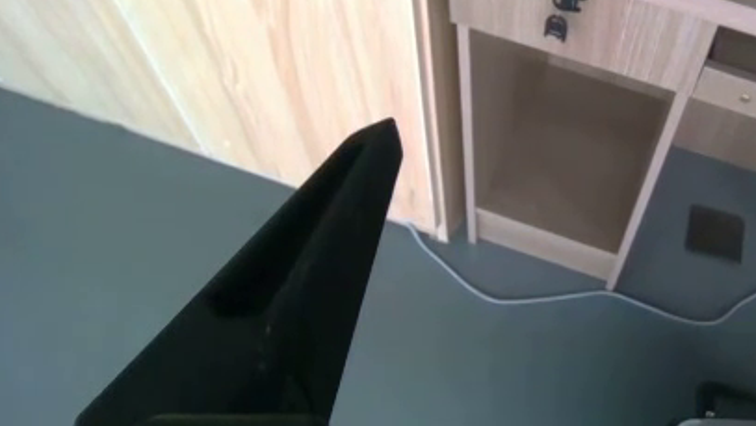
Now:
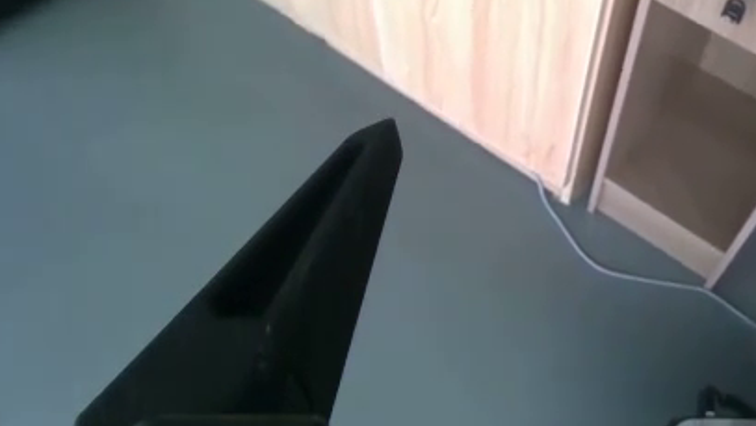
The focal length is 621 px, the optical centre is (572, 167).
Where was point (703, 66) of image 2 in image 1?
[551, 62]
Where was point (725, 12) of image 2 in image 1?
[547, 31]
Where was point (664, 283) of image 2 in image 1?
[564, 297]
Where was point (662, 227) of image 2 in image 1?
[548, 243]
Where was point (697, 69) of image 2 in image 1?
[546, 66]
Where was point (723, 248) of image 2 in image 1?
[615, 249]
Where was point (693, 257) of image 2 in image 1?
[588, 264]
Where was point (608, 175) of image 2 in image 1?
[479, 205]
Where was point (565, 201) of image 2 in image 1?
[444, 240]
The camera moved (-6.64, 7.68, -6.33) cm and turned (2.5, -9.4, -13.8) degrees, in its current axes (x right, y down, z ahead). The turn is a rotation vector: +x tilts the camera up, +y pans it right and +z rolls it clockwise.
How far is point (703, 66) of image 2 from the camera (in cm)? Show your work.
In image 1: (551, 62)
Lens distortion: small
With the camera's turn undone = (551, 62) rotated by (-2.5, 9.4, 13.8) degrees = (675, 99)
Parallax in y = 99 − 66 = 33 px
Pixels from centre = 99 − 167 = -68 px
Depth = (focal length × move down − pixels from centre × move ahead) ÷ parallax = (621 × 7.68 − (-68) × (-6.33)) ÷ 33 = (4769.28 − 430.44) ÷ 33 = 4338.84 ÷ 33 = 131.5 cm
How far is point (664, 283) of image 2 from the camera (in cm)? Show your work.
In image 1: (564, 297)
Lens distortion: small
With the camera's turn undone = (564, 297) rotated by (-2.5, 9.4, 13.8) degrees = (631, 333)
Parallax in y = 333 − 283 = 50 px
Pixels from centre = 333 − 167 = 166 px
Depth = (focal length × move down − pixels from centre × move ahead) ÷ parallax = (621 × 7.68 − 166 × (-6.33)) ÷ 50 = (4769.28 − (-1050.78)) ÷ 50 = 5820.06 ÷ 50 = 116.4 cm
